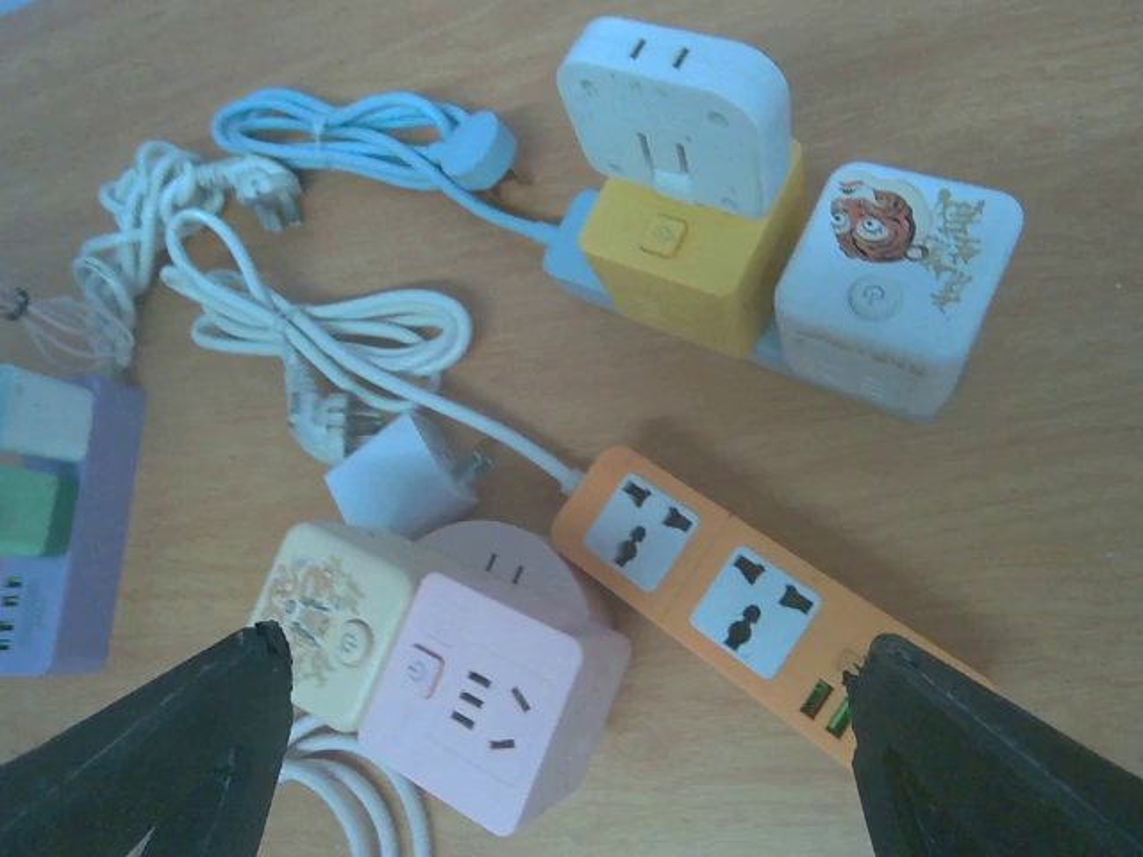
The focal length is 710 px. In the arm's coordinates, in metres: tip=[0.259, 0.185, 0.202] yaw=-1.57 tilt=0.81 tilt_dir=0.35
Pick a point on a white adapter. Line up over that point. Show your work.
White adapter: pixel (681, 115)
Going straight down, the gripper lands at: (731, 652)
Error right in the image ≈ 0.009 m (measured parallel to the ground, though from here the point appears left of the landing spot)
Error up in the image ≈ 0.138 m
Image right, in the arm's axes = (cos(yaw), sin(yaw)) = (cos(-1.57), sin(-1.57)) = (0.001, -1.000)
Image up, in the arm's axes = (-sin(yaw), cos(yaw)) = (1.000, 0.001)
Move = error right × image right + error up × image up = 0.009 × (0.001, -1.000) + 0.138 × (1.000, 0.001) = (0.138, -0.009) m
Goal = tip + move = (0.259, 0.185) + (0.138, -0.009) = (0.397, 0.176) m
Distance to move = √(0.138² + (-0.009)²) = 0.138 m
Lined up already (within 0.02 m)? 0.138 ≥ 0.02, so no
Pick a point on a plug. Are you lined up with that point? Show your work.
Plug: pixel (497, 688)
Going straight down, the gripper lands at: (731, 652)
Error right in the image ≈ -0.061 m
Error up in the image ≈ -0.010 m
Image right, in the arm's axes = (cos(yaw), sin(yaw)) = (cos(-1.57), sin(-1.57)) = (0.001, -1.000)
Image up, in the arm's axes = (-sin(yaw), cos(yaw)) = (1.000, 0.001)
Move = error right × image right + error up × image up = -0.061 × (0.001, -1.000) + (-0.010) × (1.000, 0.001) = (-0.010, 0.061) m
Goal = tip + move = (0.259, 0.185) + (-0.010, 0.061) = (0.249, 0.246) m
Distance to move = √((-0.010)² + 0.061²) = 0.062 m
Lined up (within 0.02 m)? 0.062 ≥ 0.02, so no
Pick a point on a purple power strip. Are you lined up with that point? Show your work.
Purple power strip: pixel (58, 606)
Going straight down, the gripper lands at: (731, 652)
Error right in the image ≈ -0.329 m
Error up in the image ≈ 0.016 m
Image right, in the arm's axes = (cos(yaw), sin(yaw)) = (cos(-1.57), sin(-1.57)) = (0.001, -1.000)
Image up, in the arm's axes = (-sin(yaw), cos(yaw)) = (1.000, 0.001)
Move = error right × image right + error up × image up = -0.329 × (0.001, -1.000) + 0.016 × (1.000, 0.001) = (0.016, 0.329) m
Goal = tip + move = (0.259, 0.185) + (0.016, 0.329) = (0.275, 0.514) m
Distance to move = √(0.016² + 0.329²) = 0.329 m
Lined up (within 0.02 m)? 0.329 ≥ 0.02, so no
